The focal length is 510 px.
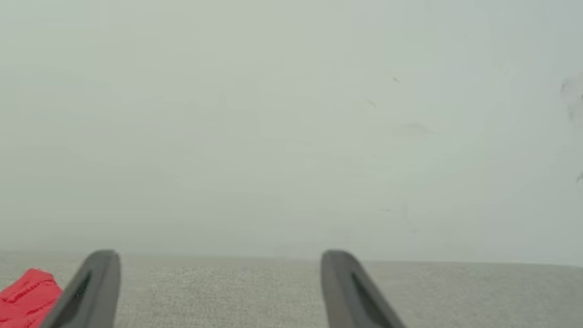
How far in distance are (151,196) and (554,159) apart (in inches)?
18.39

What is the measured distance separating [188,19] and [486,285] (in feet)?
1.28

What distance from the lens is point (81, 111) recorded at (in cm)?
57.8

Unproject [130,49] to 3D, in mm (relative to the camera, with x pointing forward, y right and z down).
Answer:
(560, -178, -127)

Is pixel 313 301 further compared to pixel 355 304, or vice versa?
pixel 313 301

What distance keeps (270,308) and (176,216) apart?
303 mm

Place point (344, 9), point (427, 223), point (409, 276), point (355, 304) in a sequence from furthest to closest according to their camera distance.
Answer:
1. point (427, 223)
2. point (344, 9)
3. point (409, 276)
4. point (355, 304)

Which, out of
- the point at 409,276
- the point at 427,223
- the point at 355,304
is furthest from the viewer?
the point at 427,223

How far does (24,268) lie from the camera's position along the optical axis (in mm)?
393

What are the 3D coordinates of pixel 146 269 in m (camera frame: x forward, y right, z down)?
(0.402, -0.120, 0.086)

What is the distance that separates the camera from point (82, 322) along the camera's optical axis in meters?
0.08

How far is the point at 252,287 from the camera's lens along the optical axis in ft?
1.25

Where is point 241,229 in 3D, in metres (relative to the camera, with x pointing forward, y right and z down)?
(0.629, -0.064, 0.081)

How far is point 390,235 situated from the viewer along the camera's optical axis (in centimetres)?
63.9

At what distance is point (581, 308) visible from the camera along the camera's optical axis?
15.18 inches

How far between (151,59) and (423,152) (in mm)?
323

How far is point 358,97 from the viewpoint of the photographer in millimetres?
589

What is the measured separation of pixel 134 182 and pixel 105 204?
0.05 m

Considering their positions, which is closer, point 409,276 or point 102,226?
point 409,276

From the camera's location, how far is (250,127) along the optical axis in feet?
1.94

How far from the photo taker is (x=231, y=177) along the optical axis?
0.61m

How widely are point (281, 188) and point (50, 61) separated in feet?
1.00

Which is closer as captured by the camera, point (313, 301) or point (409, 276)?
point (313, 301)
